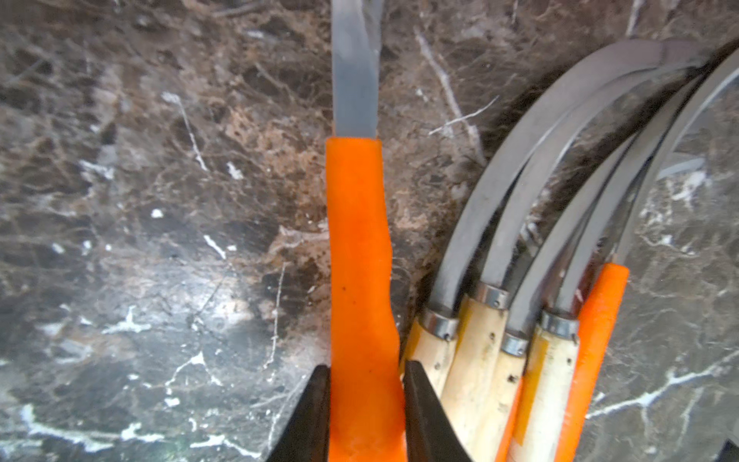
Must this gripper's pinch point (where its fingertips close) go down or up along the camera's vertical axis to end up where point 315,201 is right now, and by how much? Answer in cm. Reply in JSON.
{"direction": "up", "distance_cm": 6.1}

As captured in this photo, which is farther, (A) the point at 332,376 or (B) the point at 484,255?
(B) the point at 484,255

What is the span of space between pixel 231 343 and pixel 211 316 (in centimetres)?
1.4

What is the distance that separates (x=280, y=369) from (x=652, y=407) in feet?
0.974

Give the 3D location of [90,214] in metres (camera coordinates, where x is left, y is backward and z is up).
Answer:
(0.092, -0.085, 0.005)

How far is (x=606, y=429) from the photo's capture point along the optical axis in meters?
0.200

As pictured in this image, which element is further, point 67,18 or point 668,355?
point 668,355

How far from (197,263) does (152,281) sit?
1.6 centimetres

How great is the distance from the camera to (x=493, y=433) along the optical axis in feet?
0.423

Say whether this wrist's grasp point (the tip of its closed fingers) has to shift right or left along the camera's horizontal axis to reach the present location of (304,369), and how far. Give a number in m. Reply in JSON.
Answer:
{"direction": "left", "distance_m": 0.030}

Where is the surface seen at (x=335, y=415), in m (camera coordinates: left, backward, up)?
(0.010, -0.077, -0.052)

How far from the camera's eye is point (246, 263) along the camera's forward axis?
10.2 centimetres

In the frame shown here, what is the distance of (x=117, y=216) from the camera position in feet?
0.286

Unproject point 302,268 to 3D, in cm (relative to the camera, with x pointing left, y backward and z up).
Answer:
(2.8, -10.8, -1.5)

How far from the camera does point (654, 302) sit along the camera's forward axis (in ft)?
0.580

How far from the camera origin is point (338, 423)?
76mm

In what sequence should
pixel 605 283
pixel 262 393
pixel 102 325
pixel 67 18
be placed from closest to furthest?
pixel 67 18, pixel 102 325, pixel 262 393, pixel 605 283

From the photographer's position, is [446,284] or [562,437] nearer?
[446,284]

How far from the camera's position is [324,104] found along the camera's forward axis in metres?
0.095

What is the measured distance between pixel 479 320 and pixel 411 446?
5.9 centimetres

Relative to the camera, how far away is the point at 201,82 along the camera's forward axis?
0.084m

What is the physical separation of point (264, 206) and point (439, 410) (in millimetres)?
85

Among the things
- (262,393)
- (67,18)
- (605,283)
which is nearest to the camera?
(67,18)

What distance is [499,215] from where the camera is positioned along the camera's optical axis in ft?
0.415

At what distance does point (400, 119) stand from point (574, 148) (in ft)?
0.307

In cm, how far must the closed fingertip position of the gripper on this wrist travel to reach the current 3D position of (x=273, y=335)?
4.6

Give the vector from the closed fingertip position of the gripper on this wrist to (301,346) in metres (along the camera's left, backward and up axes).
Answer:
(0.031, -0.021, 0.002)
